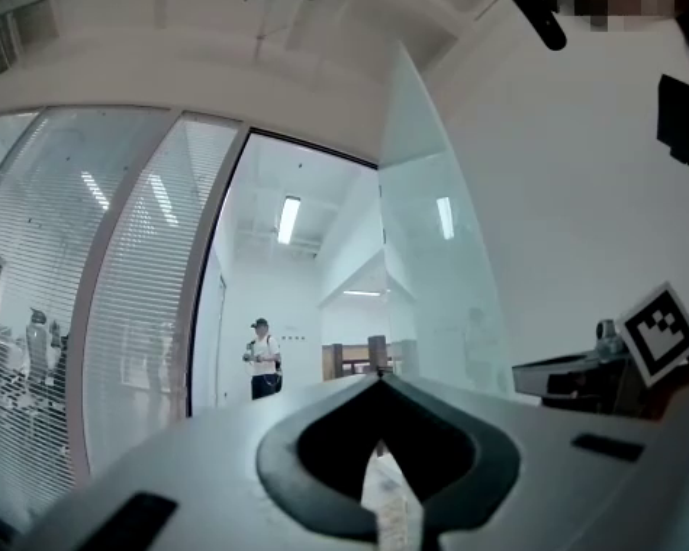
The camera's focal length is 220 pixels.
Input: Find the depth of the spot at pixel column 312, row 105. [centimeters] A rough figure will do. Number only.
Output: 132
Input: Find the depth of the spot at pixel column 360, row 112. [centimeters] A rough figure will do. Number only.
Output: 150
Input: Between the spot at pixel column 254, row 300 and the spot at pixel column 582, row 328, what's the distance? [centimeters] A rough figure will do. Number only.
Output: 427
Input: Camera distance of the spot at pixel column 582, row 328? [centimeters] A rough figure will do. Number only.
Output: 44
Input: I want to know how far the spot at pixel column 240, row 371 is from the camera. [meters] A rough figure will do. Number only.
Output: 3.51
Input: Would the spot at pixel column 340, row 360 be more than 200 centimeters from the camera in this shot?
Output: Yes.
